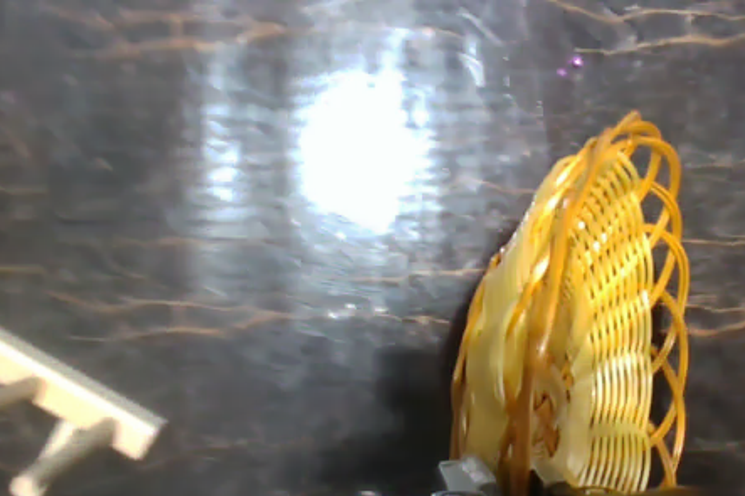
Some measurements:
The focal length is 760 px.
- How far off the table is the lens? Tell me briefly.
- The camera is 39.5cm above the table.
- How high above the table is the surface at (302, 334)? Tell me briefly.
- Measured up from the table, the surface at (302, 334) is at 0.0cm.
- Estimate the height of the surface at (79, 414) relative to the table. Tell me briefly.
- Measured up from the table, the surface at (79, 414) is at 1.9cm.
